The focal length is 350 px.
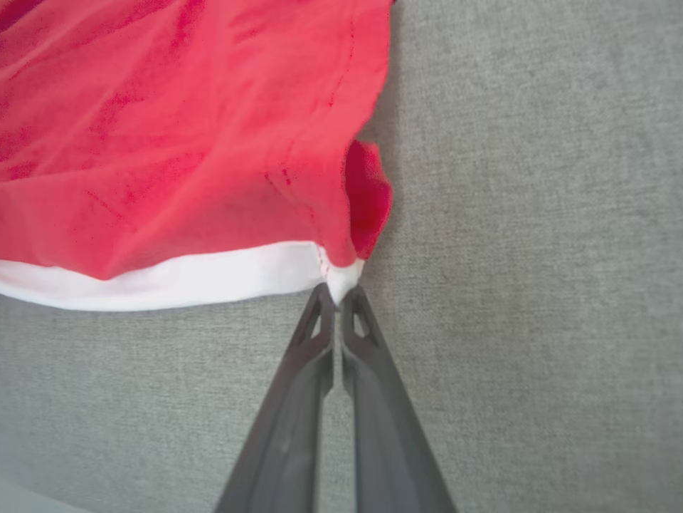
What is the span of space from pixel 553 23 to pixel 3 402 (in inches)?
11.44

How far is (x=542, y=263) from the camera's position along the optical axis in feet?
0.312

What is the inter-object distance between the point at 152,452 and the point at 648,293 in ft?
0.582

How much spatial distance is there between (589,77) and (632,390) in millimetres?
88

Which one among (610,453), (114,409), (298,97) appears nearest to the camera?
(610,453)

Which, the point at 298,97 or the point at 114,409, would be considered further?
the point at 114,409

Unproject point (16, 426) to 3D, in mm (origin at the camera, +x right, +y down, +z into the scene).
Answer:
(-163, 85, 170)

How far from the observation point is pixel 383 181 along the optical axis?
11.0 cm

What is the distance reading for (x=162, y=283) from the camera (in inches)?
5.34

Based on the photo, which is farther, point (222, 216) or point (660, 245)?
point (222, 216)

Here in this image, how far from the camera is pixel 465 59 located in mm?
112

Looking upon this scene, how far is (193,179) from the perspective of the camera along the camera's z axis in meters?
0.126

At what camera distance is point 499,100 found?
4.18 inches

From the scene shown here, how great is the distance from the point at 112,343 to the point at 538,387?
161mm

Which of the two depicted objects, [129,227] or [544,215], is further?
[129,227]

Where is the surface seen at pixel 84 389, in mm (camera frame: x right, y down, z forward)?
(-113, 59, 152)

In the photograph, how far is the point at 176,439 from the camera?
134 millimetres

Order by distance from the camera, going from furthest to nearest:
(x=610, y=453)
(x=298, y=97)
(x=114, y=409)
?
(x=114, y=409) > (x=298, y=97) > (x=610, y=453)

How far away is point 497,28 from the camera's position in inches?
4.37

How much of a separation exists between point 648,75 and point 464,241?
0.230ft

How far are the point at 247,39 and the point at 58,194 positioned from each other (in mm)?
99

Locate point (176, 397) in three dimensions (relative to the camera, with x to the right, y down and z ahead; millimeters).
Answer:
(-63, 54, 133)

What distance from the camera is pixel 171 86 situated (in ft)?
0.498
